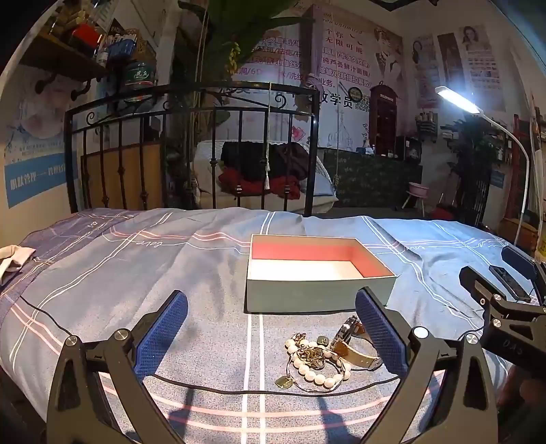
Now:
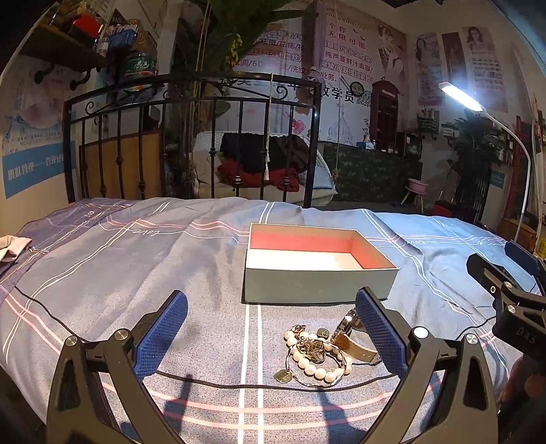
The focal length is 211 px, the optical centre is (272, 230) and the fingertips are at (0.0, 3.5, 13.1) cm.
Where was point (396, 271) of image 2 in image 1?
[395, 278]
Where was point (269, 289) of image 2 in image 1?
[270, 298]
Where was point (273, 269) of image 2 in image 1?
[274, 280]
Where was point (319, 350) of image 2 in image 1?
[318, 357]
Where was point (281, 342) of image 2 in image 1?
[282, 349]
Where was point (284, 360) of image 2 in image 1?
[285, 367]
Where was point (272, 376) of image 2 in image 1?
[273, 382]
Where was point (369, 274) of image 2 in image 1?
[369, 282]
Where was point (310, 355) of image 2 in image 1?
[310, 362]
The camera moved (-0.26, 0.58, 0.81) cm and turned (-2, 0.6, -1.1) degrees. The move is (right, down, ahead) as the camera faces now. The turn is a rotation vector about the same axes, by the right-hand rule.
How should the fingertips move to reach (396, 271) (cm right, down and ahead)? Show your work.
Match in image 1: (395, 278)
Lens distortion: too large to triangulate
Estimated depth ~ 24.1 cm
Right of the camera ~ 16.6 cm
Down from the camera ~ 5.4 cm
From the fingertips = (right, down, depth) - fingertips = (16.6, 5.4, 24.1) - (0.0, 3.5, 13.1) = (16.6, 1.9, 11.0) cm
Would closing now pinch that exact spot? no
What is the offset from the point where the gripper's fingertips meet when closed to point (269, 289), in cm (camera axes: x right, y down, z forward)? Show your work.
Match in image 1: (270, 298)
Lens distortion: small
With the camera's turn undone = (270, 298) rotated by (2, -0.6, 1.1) degrees = (267, 290)
Shift in x = 267 - 269 = -2 px, too small to triangulate
Estimated depth ~ 22.8 cm
Right of the camera = (x - centre x) * depth / focal length = (269 - 272) * 22.8 / 211 = -0.3 cm
Down from the camera = (y - centre y) * depth / focal length = (289 - 230) * 22.8 / 211 = 6.4 cm
From the fingertips = (right, down, depth) - fingertips = (-0.3, 6.4, 22.8) - (0.0, 3.5, 13.1) = (-0.3, 2.9, 9.7) cm
Would closing now pinch that exact spot? no
